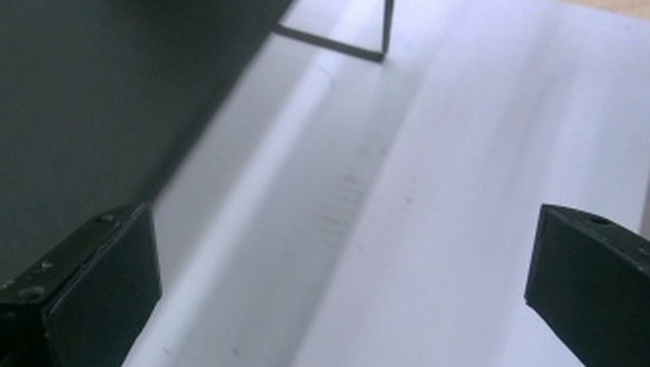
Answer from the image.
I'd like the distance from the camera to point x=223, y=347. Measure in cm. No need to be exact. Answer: 31
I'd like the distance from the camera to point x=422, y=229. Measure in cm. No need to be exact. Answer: 37
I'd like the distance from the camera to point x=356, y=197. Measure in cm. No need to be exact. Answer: 38
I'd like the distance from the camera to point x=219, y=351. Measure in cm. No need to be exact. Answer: 31
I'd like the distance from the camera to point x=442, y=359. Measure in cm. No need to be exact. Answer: 32
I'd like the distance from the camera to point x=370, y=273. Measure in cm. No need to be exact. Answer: 35
